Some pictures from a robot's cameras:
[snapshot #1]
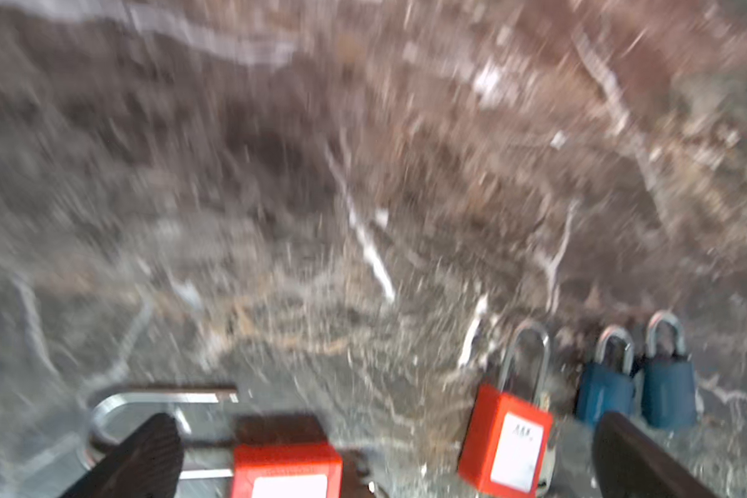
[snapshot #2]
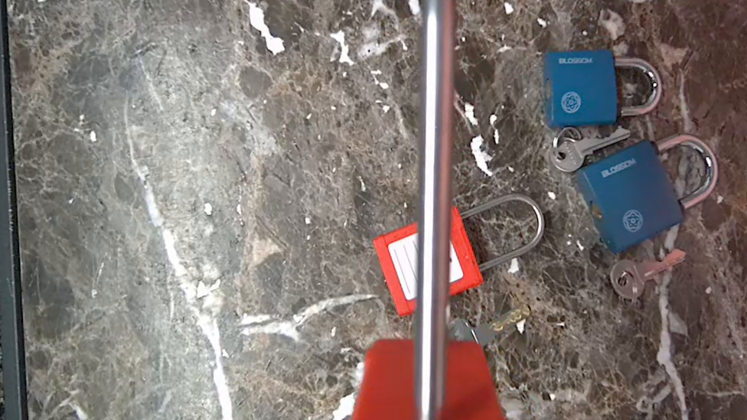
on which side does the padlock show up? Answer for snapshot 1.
Right

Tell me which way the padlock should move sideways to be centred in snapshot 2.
Left

